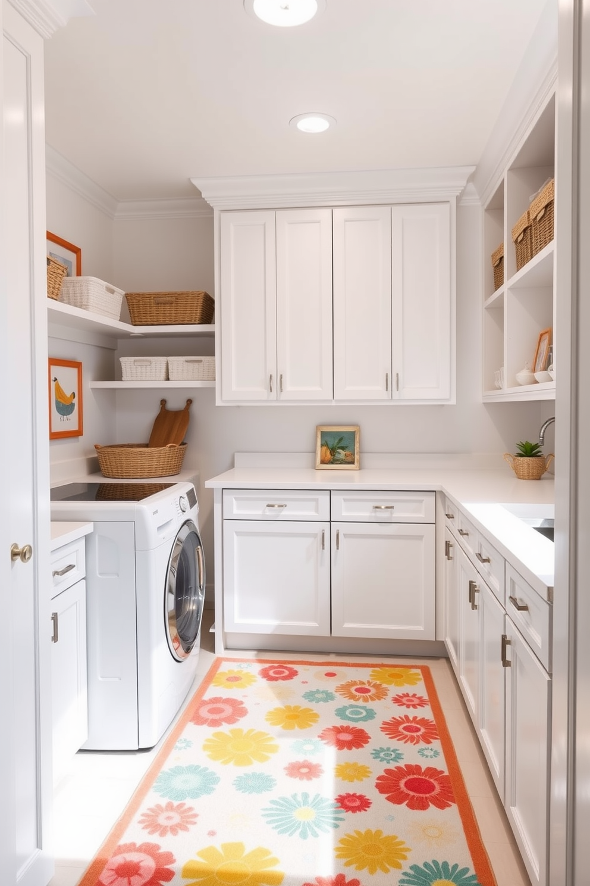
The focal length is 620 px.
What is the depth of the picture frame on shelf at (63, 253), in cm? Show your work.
Edges: (47, 231), (80, 275)
True size ≈ 28.7 cm
Size in the image = √((80 − 47)² + (275 − 231)²) = 55 px
Distance from the camera = focal length × true size ÷ size in the image = 620 × 28.7 ÷ 55 = 323.5 cm
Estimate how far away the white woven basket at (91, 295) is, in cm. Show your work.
Edges: (61, 286), (122, 304)
True size ≈ 29.8 cm
Size in the image = √((122 − 61)² + (304 − 286)²) = 64 px
Distance from the camera = focal length × true size ÷ size in the image = 620 × 29.8 ÷ 64 = 288.7 cm
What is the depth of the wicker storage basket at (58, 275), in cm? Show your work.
Edges: (56, 259), (56, 300)
True size ≈ 17.5 cm
Size in the image = 300 − 259 = 41 px
Distance from the camera = focal length × true size ÷ size in the image = 620 × 17.5 ÷ 41 = 264.6 cm
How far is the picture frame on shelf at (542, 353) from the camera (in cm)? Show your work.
Edges: (546, 328), (539, 371)
True size ≈ 18.6 cm
Size in the image = √((546 − 539)² + (371 − 328)²) = 44 px
Distance from the camera = focal length × true size ÷ size in the image = 620 × 18.6 ÷ 44 = 262.1 cm
